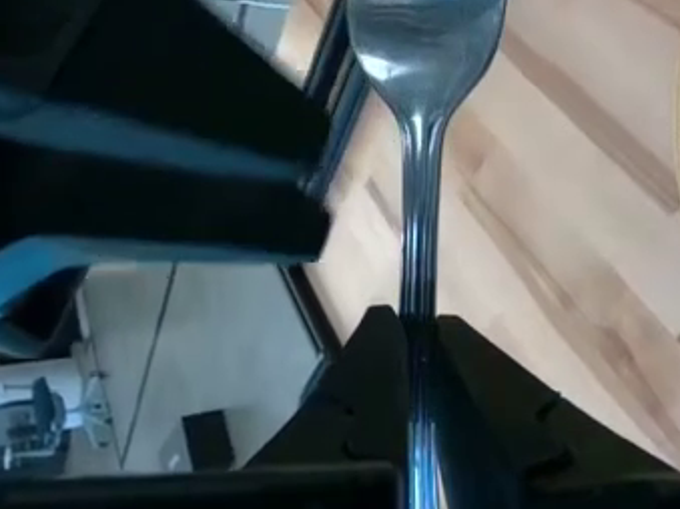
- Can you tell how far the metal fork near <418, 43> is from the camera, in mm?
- 105 mm.
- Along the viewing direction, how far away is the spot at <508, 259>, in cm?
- 42.7 cm.
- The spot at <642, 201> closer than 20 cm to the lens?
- No.
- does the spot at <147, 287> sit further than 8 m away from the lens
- No.
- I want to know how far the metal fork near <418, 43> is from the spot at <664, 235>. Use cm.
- 27.4 cm.
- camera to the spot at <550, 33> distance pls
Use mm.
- 382 mm.
